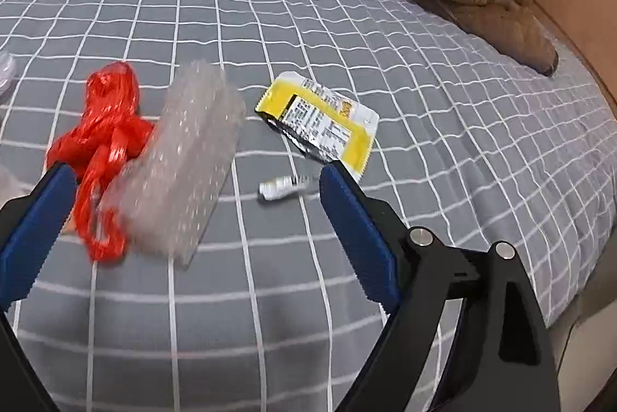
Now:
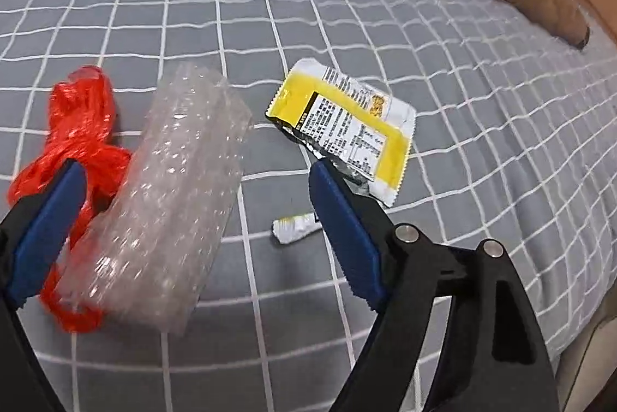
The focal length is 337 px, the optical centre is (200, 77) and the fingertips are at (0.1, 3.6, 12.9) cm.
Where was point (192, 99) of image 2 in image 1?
[201, 92]
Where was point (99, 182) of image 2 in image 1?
[129, 143]
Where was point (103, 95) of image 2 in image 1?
[131, 84]
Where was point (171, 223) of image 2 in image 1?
[181, 181]
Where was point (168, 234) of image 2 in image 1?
[178, 190]
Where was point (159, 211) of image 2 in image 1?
[172, 171]
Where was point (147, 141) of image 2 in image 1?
[164, 119]
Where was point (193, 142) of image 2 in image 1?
[199, 125]
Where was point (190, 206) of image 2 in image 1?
[196, 171]
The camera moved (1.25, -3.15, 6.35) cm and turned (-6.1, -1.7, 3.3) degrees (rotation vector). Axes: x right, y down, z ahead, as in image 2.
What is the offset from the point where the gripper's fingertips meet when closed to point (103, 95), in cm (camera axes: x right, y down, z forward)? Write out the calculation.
In image 1: (131, 84)
Lens distortion: small
With the camera's turn undone = (131, 84) rotated by (6.1, 1.7, -3.3) degrees = (141, 52)
Disparity in y = 52 - 95 = -43 px
Pixels from centre = 52 - 77 = -25 px
Depth = (focal length × move down - pixels from centre × move ahead) / disparity = (337 × (-3.15) - (-25) × 6.35) / (-43) = (-1061.55 - (-158.75)) / (-43) = -902.8 / (-43) = 21.0 cm
Right of the camera ≈ -6.2 cm
Down from the camera ≈ 1.2 cm
From the fingertips = (right, down, depth) - fingertips = (-6.2, 1.2, 21.0) - (0.1, 3.6, 12.9) = (-6.3, -2.4, 8.1) cm
Between the fingers? no
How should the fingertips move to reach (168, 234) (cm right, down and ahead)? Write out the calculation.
In image 1: (178, 190)
Lens distortion: too large to triangulate
Depth by eye ≈ 13.9 cm
Right of the camera ≈ -1.4 cm
Down from the camera ≈ 7.1 cm
From the fingertips = (right, down, depth) - fingertips = (-1.4, 7.1, 13.9) - (0.1, 3.6, 12.9) = (-1.5, 3.5, 1.0) cm
Between the fingers? no
